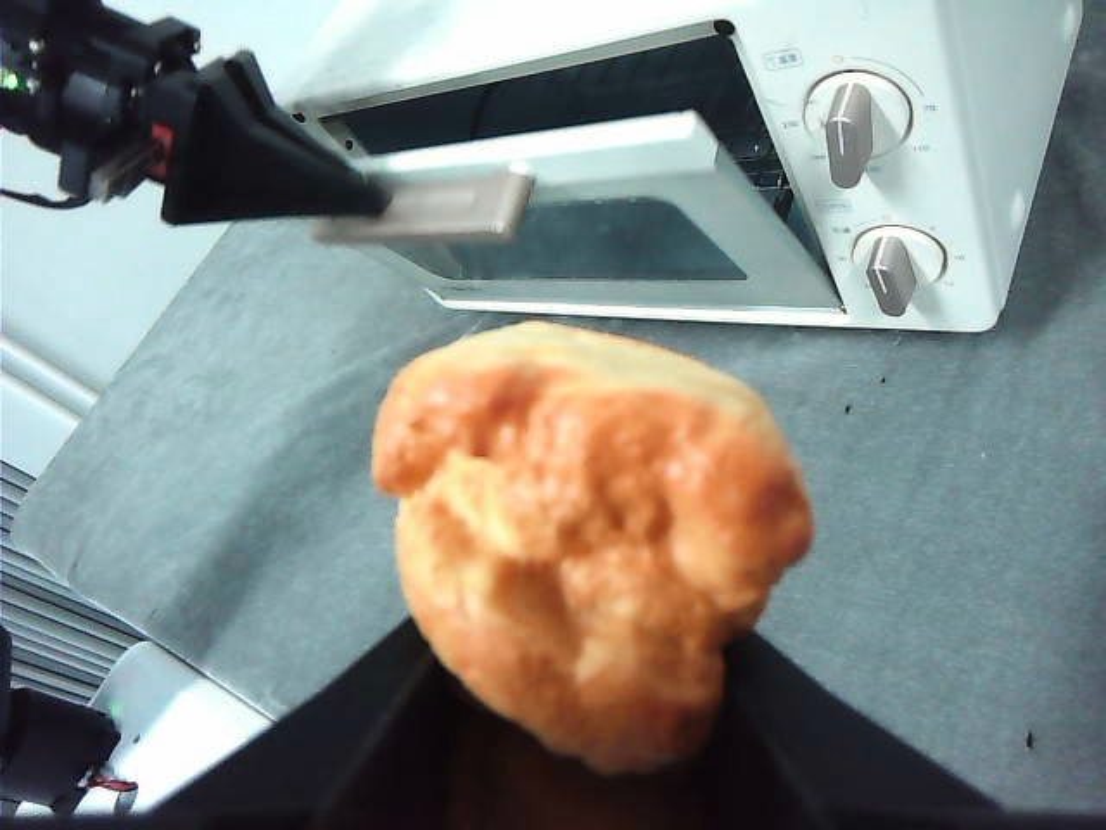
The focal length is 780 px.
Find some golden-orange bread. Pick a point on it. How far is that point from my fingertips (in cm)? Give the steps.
Where the fingertips would meet: at (573, 600), depth ~ 12.3 cm
Golden-orange bread: at (605, 517), depth ~ 8.2 cm
Ahead = object depth - fingertip depth = 8.2 - 12.3 = -4.1 cm
Right of the fingertips ~ 0.3 cm
Down from the fingertips ~ -1.9 cm
Total distance = sqrt(ahead**2 + right**2 + down**2) = sqrt((-4.1)**2 + 0.3**2 + (-1.9)**2) = 4.5 cm
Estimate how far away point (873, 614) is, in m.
0.33
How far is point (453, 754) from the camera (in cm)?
10.0
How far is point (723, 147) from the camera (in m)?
0.32
